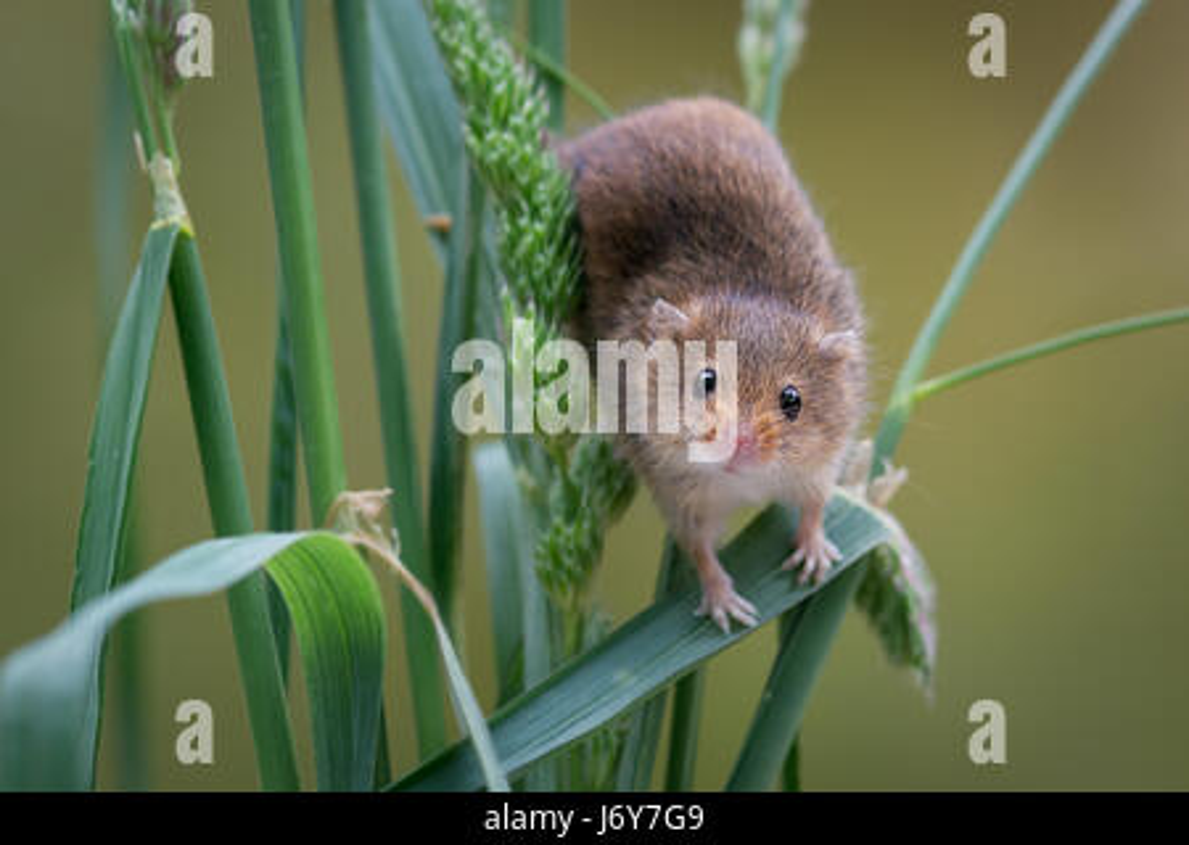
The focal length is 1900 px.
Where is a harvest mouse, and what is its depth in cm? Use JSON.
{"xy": [712, 283], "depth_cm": 19.0}
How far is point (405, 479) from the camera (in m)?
0.157
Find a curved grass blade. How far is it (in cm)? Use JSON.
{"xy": [648, 650], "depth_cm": 15.4}
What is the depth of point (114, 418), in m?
0.140
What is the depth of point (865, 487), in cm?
17.4
